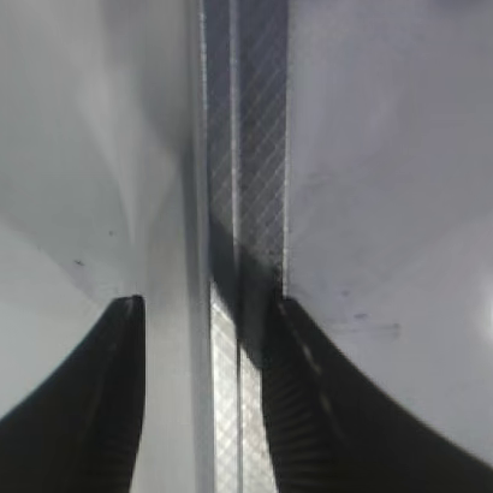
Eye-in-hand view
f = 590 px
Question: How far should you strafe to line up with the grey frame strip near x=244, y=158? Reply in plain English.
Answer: The side-to-side move that centers the gripper on the grey frame strip near x=244, y=158 is 0.007m right.

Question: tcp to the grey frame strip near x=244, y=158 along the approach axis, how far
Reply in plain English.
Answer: Only counting the approach direction, the grey frame strip near x=244, y=158 is forward of the fingertip plane by 0.012m.

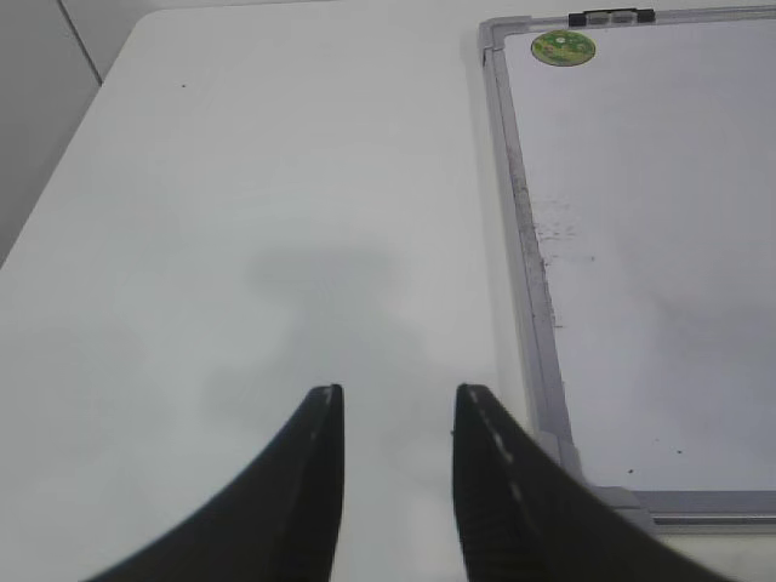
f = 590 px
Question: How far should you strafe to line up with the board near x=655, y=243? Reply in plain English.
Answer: The side-to-side move that centers the gripper on the board near x=655, y=243 is 0.171m right.

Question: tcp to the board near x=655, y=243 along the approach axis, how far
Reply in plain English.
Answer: Only counting the approach direction, the board near x=655, y=243 is forward of the fingertip plane by 0.276m.

